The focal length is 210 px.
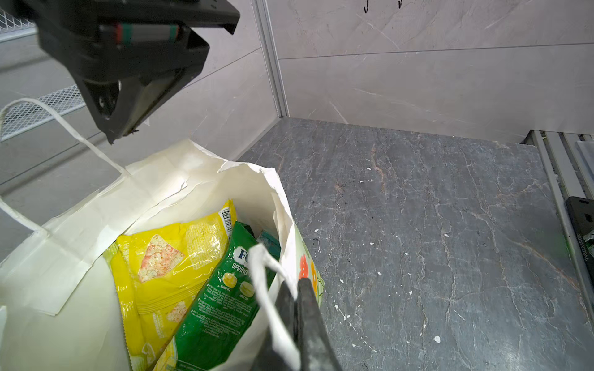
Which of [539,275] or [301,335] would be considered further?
[539,275]

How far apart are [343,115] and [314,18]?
0.947 ft

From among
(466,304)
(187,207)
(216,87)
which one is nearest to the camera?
(187,207)

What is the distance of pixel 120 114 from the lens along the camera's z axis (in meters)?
0.13

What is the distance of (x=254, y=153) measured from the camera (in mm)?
660

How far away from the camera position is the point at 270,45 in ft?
2.30

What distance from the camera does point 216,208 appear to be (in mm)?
270

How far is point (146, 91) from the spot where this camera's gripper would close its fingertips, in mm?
124

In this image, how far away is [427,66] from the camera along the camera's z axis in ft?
1.76

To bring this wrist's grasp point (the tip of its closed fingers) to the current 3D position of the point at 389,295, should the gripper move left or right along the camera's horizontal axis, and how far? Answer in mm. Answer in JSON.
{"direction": "right", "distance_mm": 140}

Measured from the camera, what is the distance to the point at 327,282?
343mm

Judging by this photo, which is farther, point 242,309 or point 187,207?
point 187,207

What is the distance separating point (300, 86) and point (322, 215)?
49.6cm

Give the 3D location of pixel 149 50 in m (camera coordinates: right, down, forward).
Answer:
(-0.064, -0.051, 0.090)

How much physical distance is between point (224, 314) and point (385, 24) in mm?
658

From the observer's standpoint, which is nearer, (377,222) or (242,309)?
(242,309)

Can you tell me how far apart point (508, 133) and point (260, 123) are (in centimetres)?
71.9

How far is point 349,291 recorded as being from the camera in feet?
1.07

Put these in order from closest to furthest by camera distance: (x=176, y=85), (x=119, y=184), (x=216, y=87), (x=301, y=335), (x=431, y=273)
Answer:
1. (x=301, y=335)
2. (x=176, y=85)
3. (x=119, y=184)
4. (x=431, y=273)
5. (x=216, y=87)

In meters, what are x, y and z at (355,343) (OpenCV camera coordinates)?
(0.079, 0.211, 0.280)

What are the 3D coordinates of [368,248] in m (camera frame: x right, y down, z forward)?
(0.129, 0.121, 0.371)

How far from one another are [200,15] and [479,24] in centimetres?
60.5

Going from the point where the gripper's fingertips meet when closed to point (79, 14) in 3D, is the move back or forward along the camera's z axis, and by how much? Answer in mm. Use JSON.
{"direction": "back", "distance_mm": 27}

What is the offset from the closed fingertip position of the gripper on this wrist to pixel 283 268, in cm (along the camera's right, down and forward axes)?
(-0.5, -1.2, 0.0)

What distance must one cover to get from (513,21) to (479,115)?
191 millimetres

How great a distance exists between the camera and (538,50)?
1.401ft

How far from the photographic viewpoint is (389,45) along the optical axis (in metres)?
0.55
